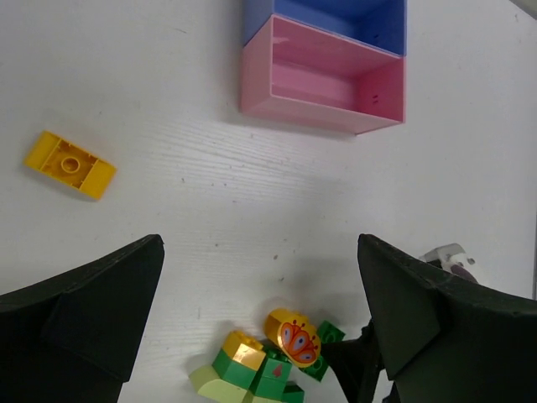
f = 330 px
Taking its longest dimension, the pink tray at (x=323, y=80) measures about 179mm.
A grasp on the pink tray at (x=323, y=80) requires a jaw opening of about 95mm.
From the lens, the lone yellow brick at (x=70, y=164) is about 266mm away.
